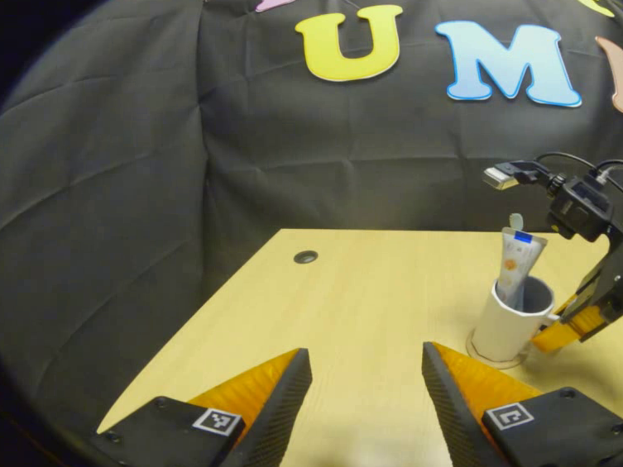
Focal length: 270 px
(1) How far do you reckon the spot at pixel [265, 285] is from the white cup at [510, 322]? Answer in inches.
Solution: 20.1 in.
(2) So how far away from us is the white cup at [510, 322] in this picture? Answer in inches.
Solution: 9.2 in.
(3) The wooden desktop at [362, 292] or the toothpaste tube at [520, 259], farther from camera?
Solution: The wooden desktop.
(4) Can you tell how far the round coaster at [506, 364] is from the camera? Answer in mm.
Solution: 262 mm.
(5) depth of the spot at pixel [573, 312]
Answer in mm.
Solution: 174 mm.
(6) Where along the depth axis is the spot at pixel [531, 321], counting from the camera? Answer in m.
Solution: 0.213 m.
